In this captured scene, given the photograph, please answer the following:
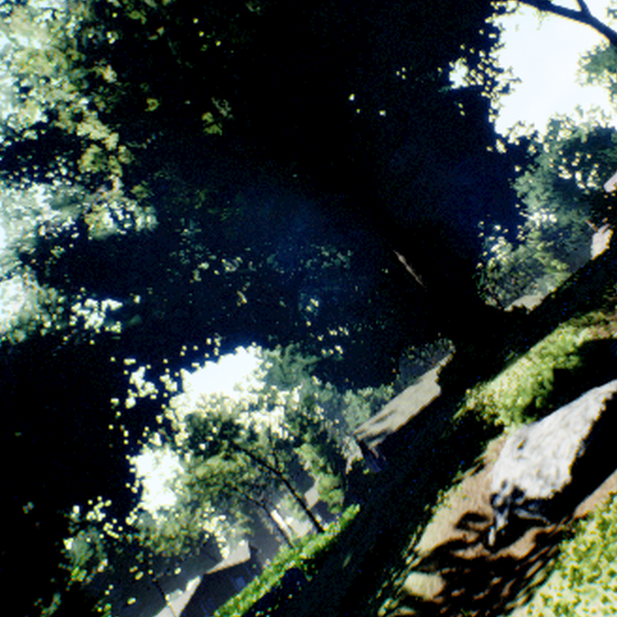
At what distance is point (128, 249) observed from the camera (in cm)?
3034

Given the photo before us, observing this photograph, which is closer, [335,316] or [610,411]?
[610,411]

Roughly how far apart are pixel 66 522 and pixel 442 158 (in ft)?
109

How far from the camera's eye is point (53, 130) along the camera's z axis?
29721 millimetres

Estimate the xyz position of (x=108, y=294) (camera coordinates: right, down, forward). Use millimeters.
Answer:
(-10684, -1094, 34431)

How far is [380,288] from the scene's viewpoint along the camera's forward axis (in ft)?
147

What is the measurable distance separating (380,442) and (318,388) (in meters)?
9.22

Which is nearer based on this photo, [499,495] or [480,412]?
[499,495]

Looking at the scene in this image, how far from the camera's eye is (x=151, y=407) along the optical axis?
3623 cm

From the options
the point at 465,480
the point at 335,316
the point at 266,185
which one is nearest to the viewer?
the point at 465,480

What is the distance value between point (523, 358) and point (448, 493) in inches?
197

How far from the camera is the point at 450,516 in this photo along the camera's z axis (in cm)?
1382

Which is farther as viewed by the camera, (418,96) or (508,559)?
(418,96)

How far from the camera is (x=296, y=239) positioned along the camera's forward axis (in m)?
27.5

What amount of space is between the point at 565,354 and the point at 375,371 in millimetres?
31027

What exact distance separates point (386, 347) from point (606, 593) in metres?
37.7

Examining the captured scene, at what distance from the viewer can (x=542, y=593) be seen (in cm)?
880

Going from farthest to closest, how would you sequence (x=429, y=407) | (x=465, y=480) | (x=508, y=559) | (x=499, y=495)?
1. (x=429, y=407)
2. (x=465, y=480)
3. (x=499, y=495)
4. (x=508, y=559)

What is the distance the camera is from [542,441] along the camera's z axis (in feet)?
41.1

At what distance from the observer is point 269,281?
32546mm

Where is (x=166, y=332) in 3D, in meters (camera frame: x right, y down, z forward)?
(-6.57, 0.83, 30.07)

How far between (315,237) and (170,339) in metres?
8.19

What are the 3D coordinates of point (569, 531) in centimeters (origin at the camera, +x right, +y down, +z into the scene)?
(430, 356, 1009)
